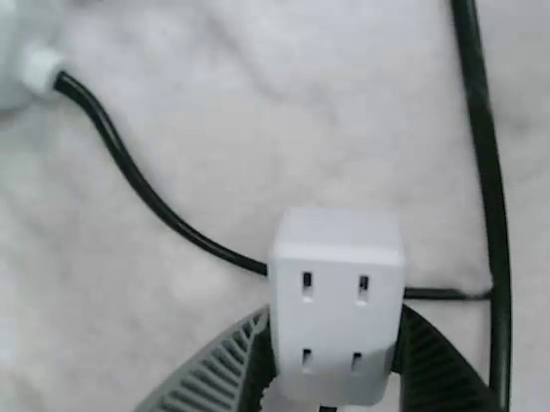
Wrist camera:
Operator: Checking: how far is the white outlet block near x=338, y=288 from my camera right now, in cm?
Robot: approximately 9.7 centimetres
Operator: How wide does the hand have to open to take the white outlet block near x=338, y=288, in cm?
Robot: approximately 2.9 centimetres
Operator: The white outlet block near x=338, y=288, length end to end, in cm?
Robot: approximately 4.8 centimetres
